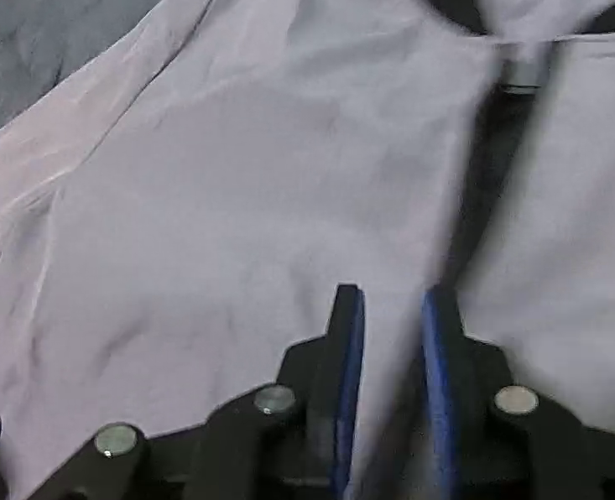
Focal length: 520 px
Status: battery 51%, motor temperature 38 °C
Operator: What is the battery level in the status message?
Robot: The battery level is 51%.
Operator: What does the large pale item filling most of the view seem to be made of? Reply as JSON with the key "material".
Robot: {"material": "fabric"}
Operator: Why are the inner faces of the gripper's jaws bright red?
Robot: They're blue, not red.
Operator: Say the depth of the spot seen at 495,181. Measure in m. Leave out the unit.
Robot: 0.178
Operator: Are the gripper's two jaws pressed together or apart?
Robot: The gripper's two jaws are apart.
